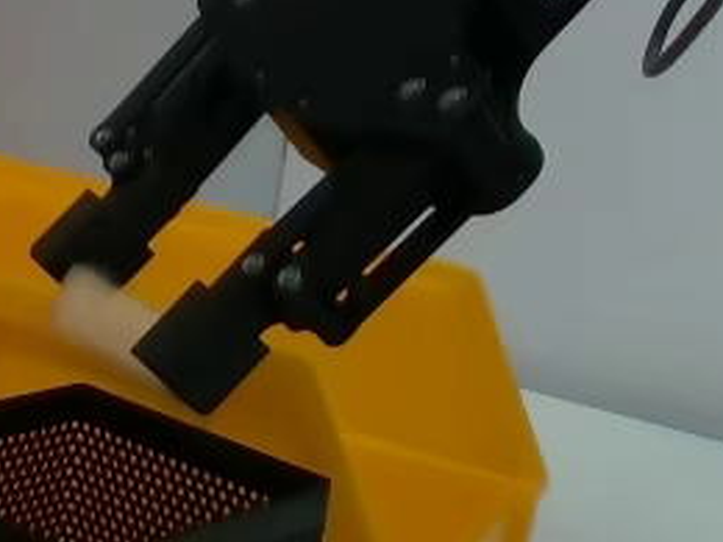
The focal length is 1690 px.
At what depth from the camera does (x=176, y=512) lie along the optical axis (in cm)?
36.4

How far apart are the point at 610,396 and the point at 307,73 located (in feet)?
1.791

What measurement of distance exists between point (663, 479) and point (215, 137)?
41.4cm

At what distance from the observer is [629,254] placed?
0.845m

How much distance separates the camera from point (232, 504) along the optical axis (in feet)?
1.169

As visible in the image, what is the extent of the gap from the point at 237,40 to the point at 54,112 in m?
0.342

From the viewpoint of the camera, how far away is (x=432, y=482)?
20.37 inches

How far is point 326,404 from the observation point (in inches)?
15.26

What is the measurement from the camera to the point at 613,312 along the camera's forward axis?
853 mm

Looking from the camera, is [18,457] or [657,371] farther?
[657,371]

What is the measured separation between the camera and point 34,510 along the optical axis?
373 mm

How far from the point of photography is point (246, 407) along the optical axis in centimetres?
39.9

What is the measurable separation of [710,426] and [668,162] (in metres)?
0.135

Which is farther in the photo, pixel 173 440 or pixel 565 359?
pixel 565 359

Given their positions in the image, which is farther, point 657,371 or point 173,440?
point 657,371

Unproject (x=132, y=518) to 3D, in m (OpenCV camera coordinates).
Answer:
(-0.050, 0.054, 0.370)

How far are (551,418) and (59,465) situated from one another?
45.8 cm

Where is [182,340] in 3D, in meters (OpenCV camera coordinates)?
(-0.037, 0.014, 0.347)

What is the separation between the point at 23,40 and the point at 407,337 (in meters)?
0.220

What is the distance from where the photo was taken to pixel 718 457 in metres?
0.785

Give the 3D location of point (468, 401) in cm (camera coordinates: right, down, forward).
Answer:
(3.3, 4.0, 51.5)
